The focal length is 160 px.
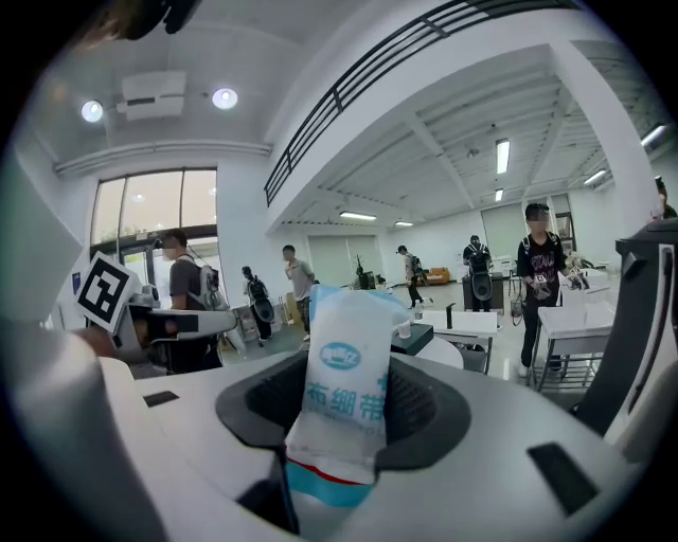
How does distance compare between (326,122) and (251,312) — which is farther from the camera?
(251,312)

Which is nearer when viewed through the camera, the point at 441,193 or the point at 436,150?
the point at 436,150

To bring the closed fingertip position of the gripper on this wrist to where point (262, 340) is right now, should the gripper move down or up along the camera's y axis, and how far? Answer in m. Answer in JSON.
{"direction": "down", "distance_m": 1.503}

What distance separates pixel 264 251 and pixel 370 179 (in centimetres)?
341.6

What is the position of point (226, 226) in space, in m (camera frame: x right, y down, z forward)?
(-3.143, -1.241, 3.727)

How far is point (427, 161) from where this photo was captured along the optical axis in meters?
2.46

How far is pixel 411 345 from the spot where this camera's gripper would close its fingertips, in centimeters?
70.9

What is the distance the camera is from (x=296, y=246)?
5068mm

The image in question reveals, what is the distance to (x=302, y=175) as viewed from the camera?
94.77 inches

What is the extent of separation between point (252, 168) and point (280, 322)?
4.81m

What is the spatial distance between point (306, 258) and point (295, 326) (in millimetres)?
2272

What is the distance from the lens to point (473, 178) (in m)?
3.00

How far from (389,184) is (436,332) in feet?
10.83

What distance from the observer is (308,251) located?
17.528 feet

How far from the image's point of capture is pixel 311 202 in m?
3.69

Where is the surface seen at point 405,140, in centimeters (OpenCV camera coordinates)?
(94.0, -194.9, 189.1)

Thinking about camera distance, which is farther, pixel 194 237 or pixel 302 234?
pixel 302 234

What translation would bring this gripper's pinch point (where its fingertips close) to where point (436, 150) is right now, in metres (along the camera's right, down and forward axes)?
(1.435, -1.866, 1.749)

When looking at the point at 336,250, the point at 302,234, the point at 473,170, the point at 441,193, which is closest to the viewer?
the point at 473,170

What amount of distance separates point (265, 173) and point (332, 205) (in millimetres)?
2694

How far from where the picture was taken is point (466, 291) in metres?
2.83

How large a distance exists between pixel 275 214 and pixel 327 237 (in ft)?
8.83

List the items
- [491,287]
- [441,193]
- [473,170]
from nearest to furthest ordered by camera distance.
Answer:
[491,287], [473,170], [441,193]

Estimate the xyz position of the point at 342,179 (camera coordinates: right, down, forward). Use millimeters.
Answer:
(19, -1793, 2862)

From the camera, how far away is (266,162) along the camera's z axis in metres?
4.50

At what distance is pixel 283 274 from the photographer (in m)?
4.69

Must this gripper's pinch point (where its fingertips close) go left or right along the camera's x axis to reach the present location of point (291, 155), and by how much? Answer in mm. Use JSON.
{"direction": "left", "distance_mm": 1091}
